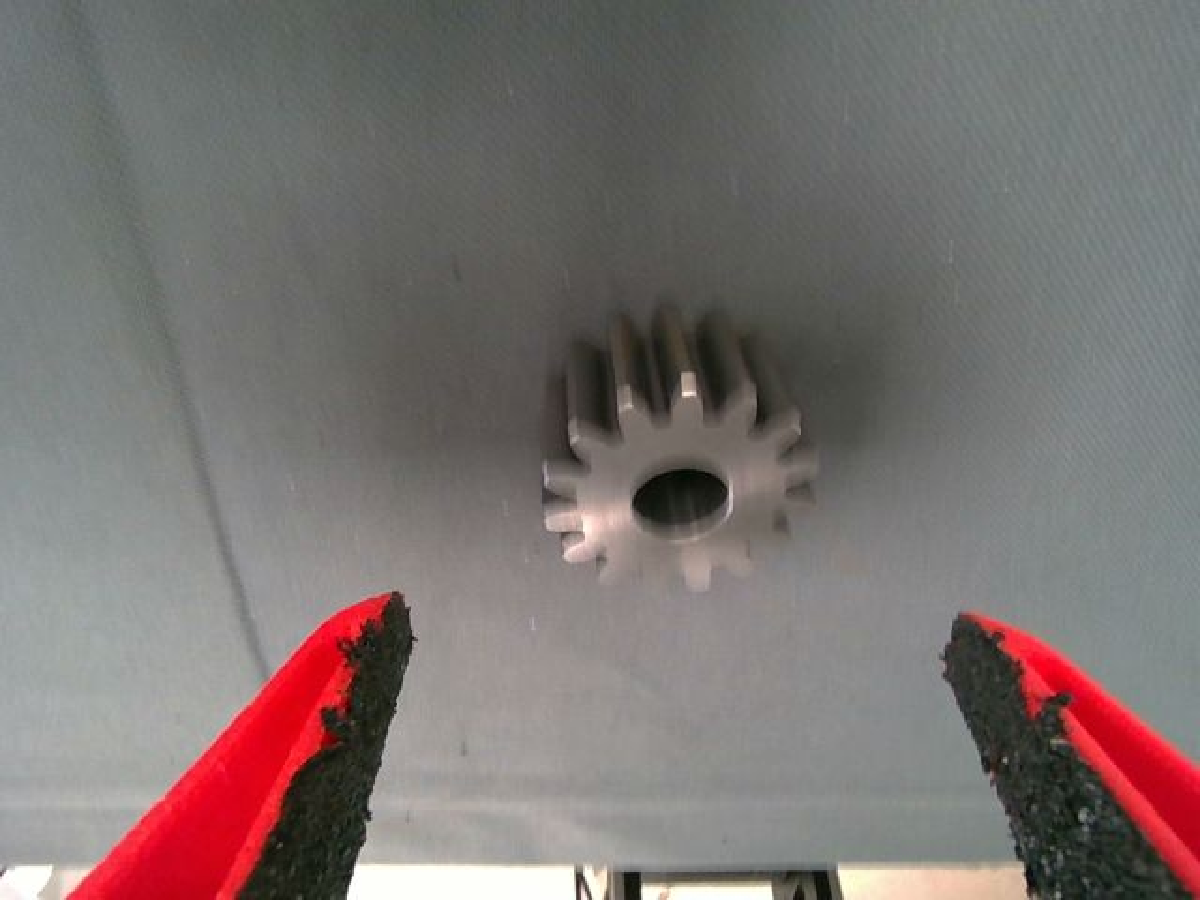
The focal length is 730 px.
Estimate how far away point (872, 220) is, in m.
0.11
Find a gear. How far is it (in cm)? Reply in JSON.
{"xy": [679, 452], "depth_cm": 10.0}
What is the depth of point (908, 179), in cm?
10.4
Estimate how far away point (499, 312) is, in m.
0.11
